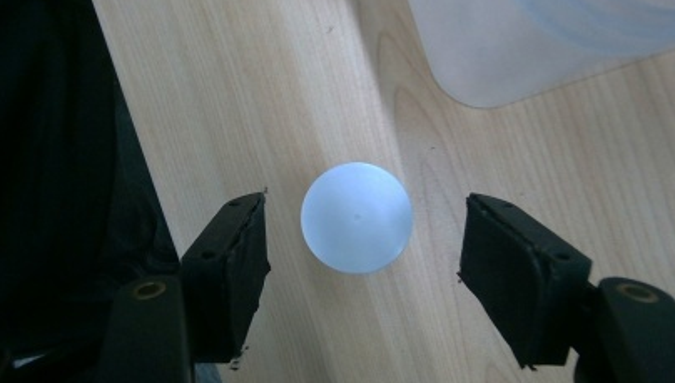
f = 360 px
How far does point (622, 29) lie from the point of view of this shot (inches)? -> 3.5 in
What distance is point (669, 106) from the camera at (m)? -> 0.182 m
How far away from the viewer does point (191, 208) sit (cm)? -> 18.3 cm
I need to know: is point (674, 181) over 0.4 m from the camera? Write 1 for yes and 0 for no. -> 0
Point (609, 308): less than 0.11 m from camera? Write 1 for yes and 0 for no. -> 1
